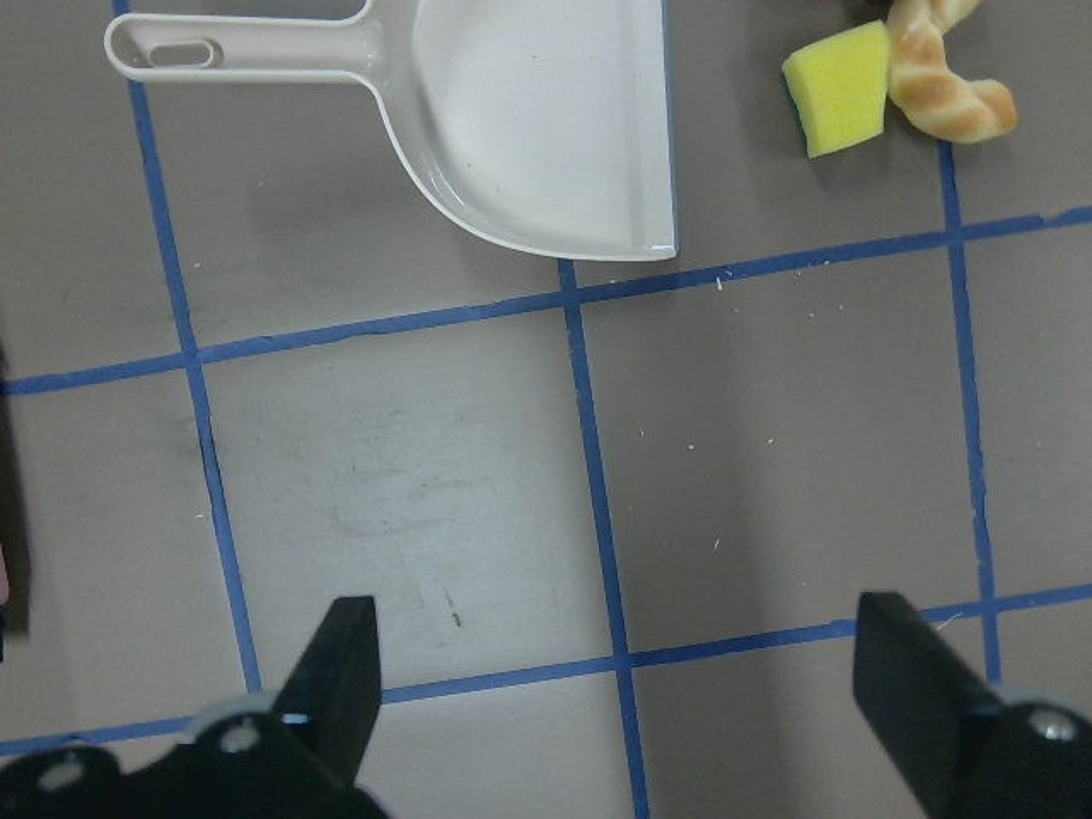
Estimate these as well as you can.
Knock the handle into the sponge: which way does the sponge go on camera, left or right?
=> right
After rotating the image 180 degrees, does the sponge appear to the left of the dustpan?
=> yes
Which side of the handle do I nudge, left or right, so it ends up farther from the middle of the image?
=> right
